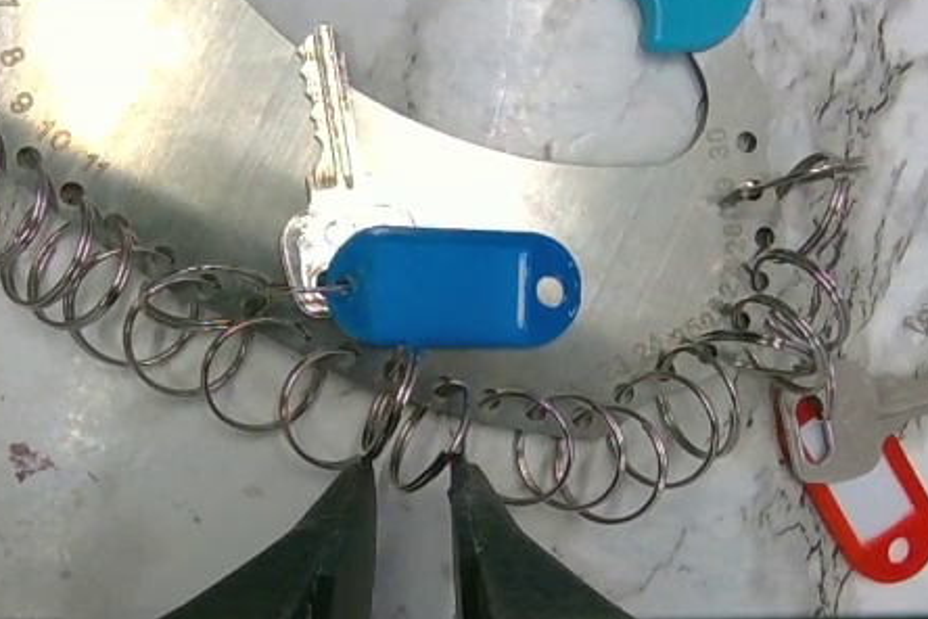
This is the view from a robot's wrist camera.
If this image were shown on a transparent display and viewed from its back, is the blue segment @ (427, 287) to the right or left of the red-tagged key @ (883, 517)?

right

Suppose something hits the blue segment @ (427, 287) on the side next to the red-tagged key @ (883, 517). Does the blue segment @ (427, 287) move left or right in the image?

left

